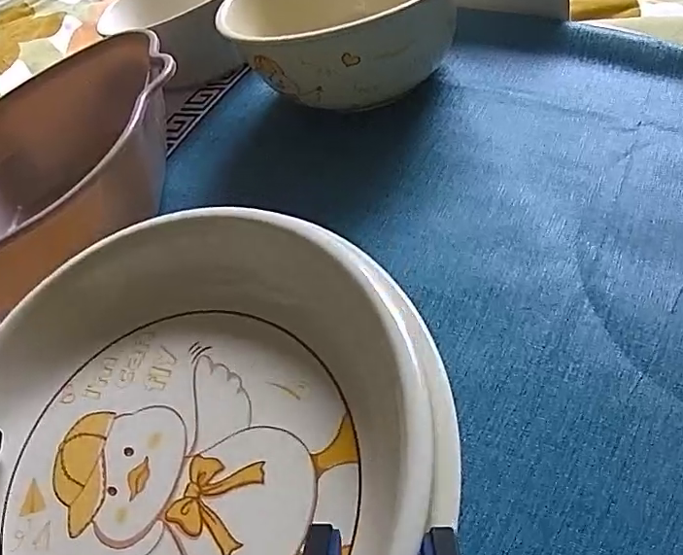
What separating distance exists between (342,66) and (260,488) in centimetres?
17.4

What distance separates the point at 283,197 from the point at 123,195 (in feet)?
0.222

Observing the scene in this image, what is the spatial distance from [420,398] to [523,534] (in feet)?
0.184

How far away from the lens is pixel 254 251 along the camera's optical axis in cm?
18.3

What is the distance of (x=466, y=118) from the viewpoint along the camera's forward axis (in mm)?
256

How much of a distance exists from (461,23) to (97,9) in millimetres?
835

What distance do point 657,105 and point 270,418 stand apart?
0.210 meters

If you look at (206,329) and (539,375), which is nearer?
(539,375)

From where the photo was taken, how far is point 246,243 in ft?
0.603

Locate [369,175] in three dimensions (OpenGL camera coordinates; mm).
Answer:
(11, 43, -249)

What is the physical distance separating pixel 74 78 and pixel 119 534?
0.819ft

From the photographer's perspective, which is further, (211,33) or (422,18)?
(211,33)

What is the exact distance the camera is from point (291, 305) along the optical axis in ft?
0.589

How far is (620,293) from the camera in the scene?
7.23 inches

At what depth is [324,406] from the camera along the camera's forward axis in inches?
6.38

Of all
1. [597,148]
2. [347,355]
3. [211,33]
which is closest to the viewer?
[347,355]

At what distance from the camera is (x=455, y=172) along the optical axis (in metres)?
0.237

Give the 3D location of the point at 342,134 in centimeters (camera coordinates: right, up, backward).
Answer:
(0.0, 6.6, -27.2)

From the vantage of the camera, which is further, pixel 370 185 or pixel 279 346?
pixel 370 185

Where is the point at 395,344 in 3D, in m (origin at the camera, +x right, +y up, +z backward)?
(0.013, -0.016, -0.139)

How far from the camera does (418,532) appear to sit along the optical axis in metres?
0.108

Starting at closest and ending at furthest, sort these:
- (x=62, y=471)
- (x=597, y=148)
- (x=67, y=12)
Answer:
(x=62, y=471) < (x=597, y=148) < (x=67, y=12)

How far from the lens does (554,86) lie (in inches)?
10.04
